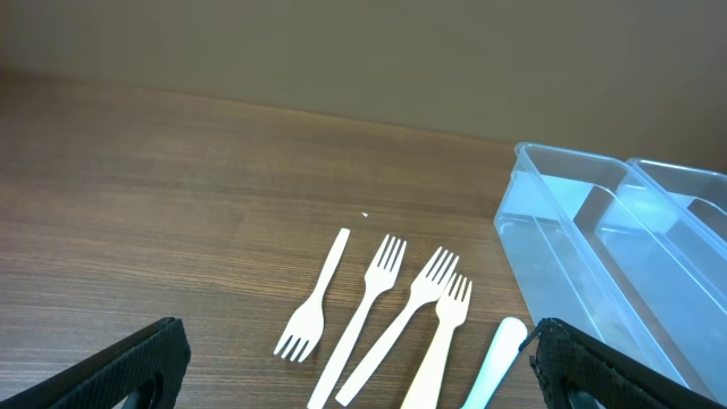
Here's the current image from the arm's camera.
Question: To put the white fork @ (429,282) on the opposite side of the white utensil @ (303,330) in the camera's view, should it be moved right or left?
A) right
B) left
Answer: B)

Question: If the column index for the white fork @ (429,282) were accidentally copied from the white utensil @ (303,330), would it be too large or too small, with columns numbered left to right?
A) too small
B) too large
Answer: A)

